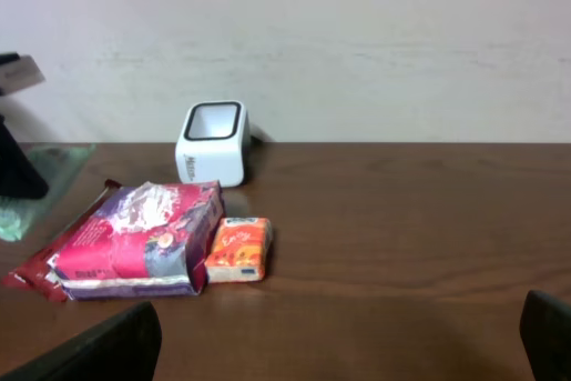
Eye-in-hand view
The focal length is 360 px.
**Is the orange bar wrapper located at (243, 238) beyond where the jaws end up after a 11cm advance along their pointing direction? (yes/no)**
Yes

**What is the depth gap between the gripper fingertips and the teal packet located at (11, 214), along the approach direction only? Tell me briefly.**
Estimated 22.4cm.

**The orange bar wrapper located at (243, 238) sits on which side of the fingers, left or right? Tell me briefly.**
I'd say left.

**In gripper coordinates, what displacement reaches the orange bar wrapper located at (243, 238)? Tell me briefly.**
Move 8.7cm to the left, 10.6cm down and 22.4cm forward.

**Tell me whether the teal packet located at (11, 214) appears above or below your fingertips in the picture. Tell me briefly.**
In the picture, the teal packet located at (11, 214) is above the fingertips.

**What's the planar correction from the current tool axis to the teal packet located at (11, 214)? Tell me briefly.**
You'd move 30.3cm to the left and 8.2cm down.

